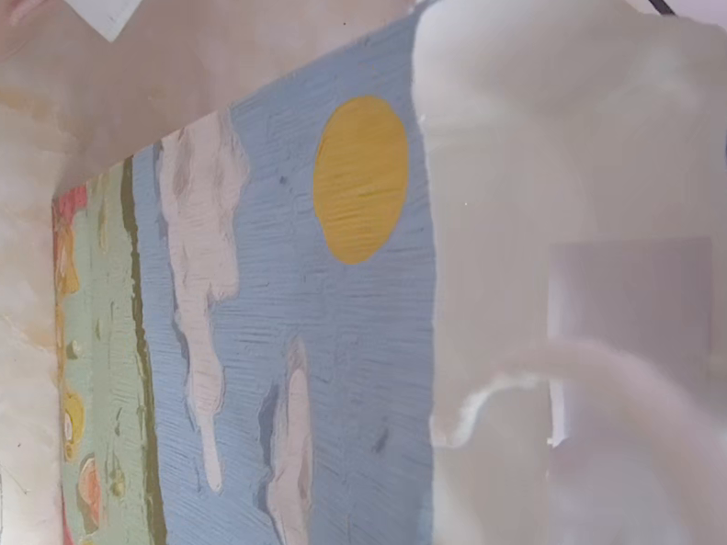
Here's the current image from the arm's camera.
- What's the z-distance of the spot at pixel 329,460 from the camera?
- 11.1 cm
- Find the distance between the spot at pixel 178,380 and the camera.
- 16.2 cm
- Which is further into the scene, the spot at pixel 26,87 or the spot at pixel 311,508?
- The spot at pixel 26,87
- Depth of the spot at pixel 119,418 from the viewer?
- 20.5 cm
